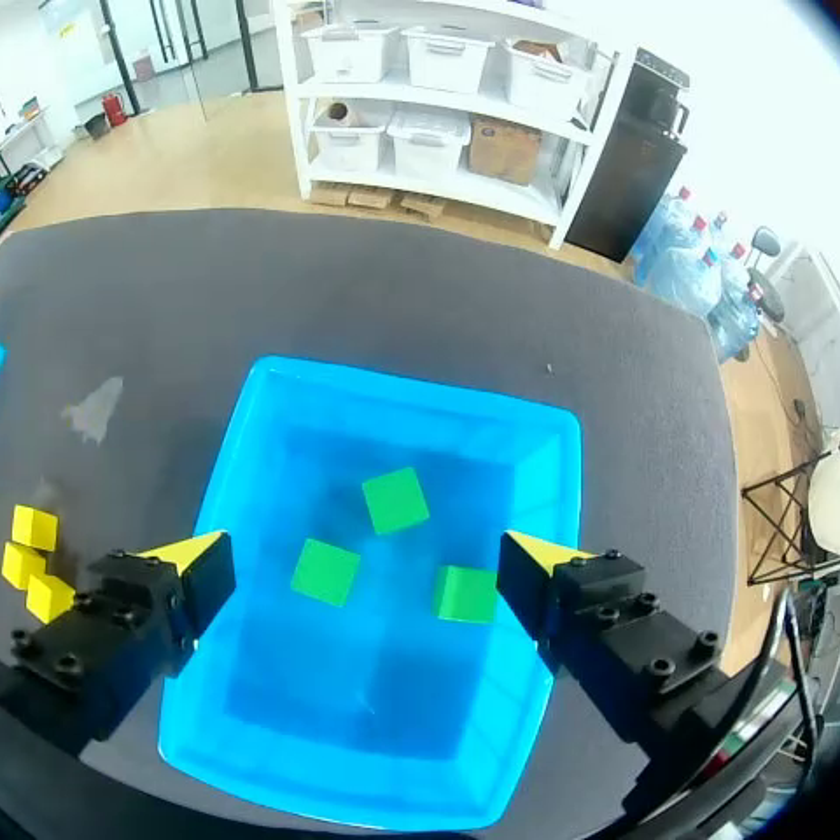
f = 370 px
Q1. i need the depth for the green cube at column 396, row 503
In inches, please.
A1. Maybe 7.3 in.

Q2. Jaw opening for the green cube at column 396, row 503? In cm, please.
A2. 2.8 cm

